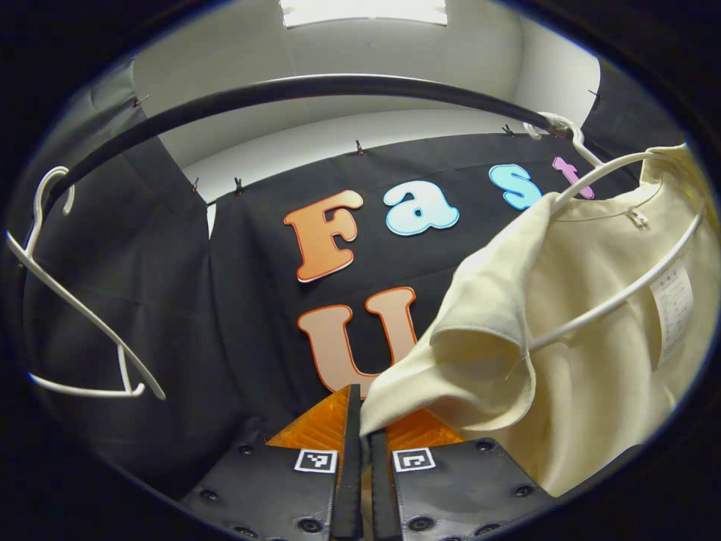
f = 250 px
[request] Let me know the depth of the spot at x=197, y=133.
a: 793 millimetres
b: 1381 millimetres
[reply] b
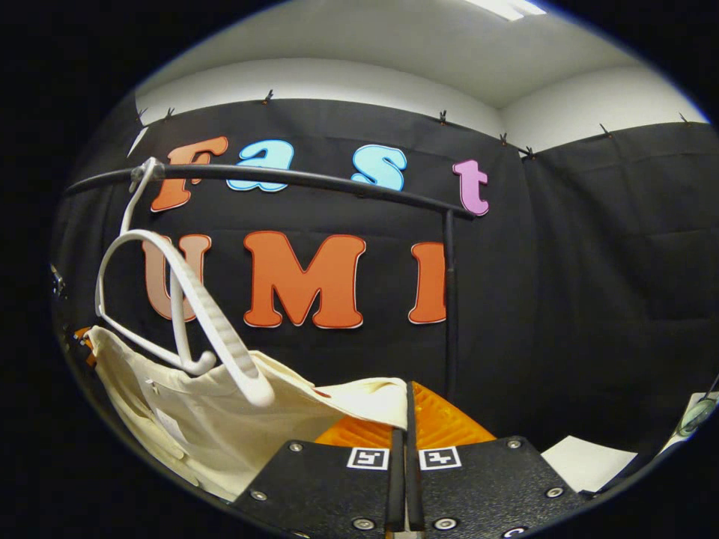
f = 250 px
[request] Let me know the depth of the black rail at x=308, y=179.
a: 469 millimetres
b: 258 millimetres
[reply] b
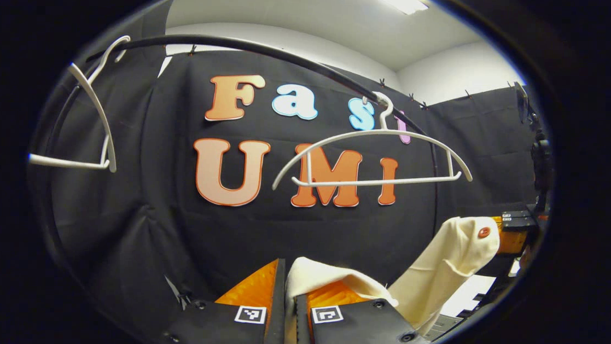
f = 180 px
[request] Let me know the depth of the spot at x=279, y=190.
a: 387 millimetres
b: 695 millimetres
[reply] b
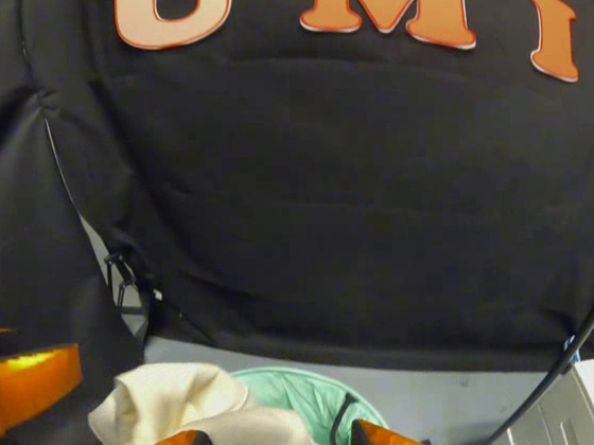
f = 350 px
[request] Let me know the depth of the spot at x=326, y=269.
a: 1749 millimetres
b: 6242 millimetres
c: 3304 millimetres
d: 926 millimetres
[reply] d
